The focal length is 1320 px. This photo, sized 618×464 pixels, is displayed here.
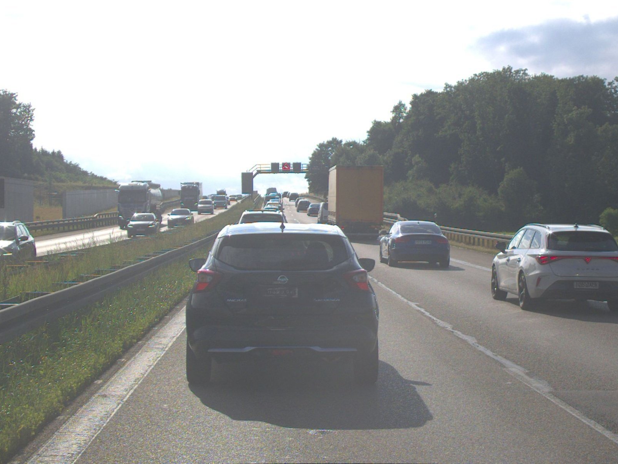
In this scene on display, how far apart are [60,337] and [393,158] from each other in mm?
58007

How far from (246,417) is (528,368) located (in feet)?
13.9

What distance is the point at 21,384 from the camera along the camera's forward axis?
1005cm

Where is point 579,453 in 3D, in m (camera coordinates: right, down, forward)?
(1.77, 1.44, 8.65)

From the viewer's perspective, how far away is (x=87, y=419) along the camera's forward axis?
9.99 m

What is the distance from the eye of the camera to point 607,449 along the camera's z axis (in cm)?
881

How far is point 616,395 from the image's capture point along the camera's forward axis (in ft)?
37.5

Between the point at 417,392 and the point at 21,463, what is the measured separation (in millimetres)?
4315

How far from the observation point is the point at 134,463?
8.23 metres

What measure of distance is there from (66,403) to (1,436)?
164cm

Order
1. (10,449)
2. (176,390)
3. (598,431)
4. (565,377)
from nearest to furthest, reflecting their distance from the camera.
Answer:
(10,449) → (598,431) → (176,390) → (565,377)

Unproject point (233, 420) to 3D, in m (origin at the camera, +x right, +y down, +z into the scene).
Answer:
(-0.57, 1.42, 10.04)

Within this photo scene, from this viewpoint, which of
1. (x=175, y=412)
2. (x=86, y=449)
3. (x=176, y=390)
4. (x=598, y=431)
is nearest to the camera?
(x=86, y=449)

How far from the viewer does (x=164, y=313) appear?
748 inches

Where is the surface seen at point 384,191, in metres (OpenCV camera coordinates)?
(4.05, -2.15, 70.73)

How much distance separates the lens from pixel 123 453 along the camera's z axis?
873cm

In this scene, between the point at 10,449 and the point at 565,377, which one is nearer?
the point at 10,449

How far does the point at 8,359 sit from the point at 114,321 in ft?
14.0

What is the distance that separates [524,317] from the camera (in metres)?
20.4

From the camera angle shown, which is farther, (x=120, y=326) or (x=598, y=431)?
(x=120, y=326)

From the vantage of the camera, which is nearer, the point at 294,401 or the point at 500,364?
the point at 294,401

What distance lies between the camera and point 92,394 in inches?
454

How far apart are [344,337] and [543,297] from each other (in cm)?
1082
